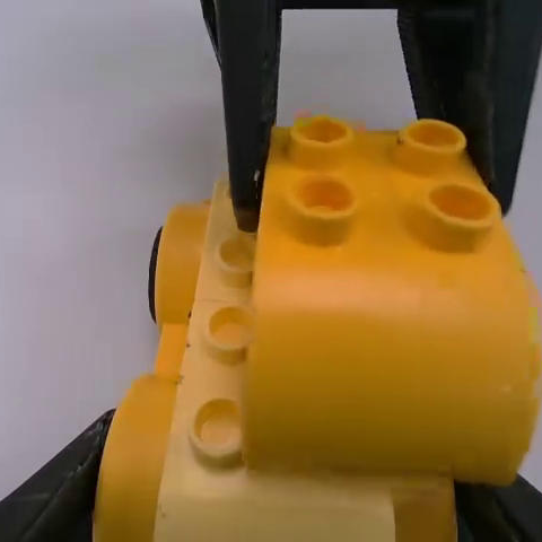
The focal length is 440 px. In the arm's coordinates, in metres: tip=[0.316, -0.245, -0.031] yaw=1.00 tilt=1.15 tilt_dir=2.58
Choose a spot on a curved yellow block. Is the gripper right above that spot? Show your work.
Curved yellow block: at (391, 350)
Where the gripper would land: (251, 435)
Gap right in the image ≈ 0.018 m
Gap up in the image ≈ -0.009 m, after correcting for the viewing angle (in raw pixels, the point is above the landing spot)
Image right, in the arm's axes = (cos(yaw), sin(yaw)) = (cos(1.00), sin(1.00)) = (0.540, 0.841)
Image up, in the arm's axes = (-sin(yaw), cos(yaw)) = (-0.841, 0.540)
Move = gap right × image right + gap up × image up = 0.018 × (0.540, 0.841) + (-0.009) × (-0.841, 0.540) = (0.017, 0.010) m
Target = tip + move = (0.316, -0.245) + (0.017, 0.010) = (0.333, -0.235) m
Distance to move = √(0.017² + 0.010²) = 0.01972 m
Lined up (within 0.02 m)? 0.01972 < 0.02, so yes
